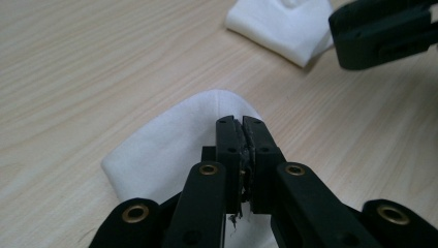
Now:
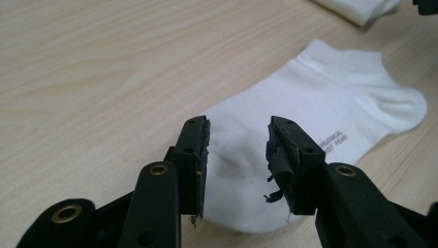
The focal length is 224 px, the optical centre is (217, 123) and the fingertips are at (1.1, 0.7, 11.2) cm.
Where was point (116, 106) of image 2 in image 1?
out of view
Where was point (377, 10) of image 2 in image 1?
[319, 47]
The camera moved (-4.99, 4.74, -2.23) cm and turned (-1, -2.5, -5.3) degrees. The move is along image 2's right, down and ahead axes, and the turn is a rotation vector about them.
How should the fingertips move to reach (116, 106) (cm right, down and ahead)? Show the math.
Same point in image 1: out of view, so can't triangulate
Estimated depth ≈ 14.1 cm
Right of the camera = (x - centre x) · depth / focal length = (116 - 217) · 14.1 / 224 = -6.4 cm
Down from the camera = (y - centre y) · depth / focal length = (106 - 123) · 14.1 / 224 = -1.1 cm
From the fingertips = (right, down, depth) - fingertips = (-6.4, -1.1, 14.1) - (1.1, 0.7, 11.2) = (-7.5, -1.8, 2.9) cm
Between the fingers? no
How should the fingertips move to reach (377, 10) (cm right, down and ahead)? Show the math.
Same point in image 1: (319, 47)
Lens distortion: small
Corrected for the turn = (319, 47) rotated by (1, 2.5, 5.3) degrees = (339, 51)
Disparity in y = 51 - 10 = 41 px
Pixels from centre = 51 - 123 = -72 px
Depth = (focal length · move down - pixels from centre · move ahead) / disparity = (224 · 4.74 - (-72) · (-2.23)) / 41 = (1061.76 - 160.56) / 41 = 901.2 / 41 = 22.0 cm
Right of the camera ≈ 15.9 cm
Down from the camera ≈ -11.2 cm
From the fingertips = (right, down, depth) - fingertips = (15.9, -11.2, 22.0) - (1.1, 0.7, 11.2) = (14.8, -11.9, 10.8) cm
Between the fingers? no
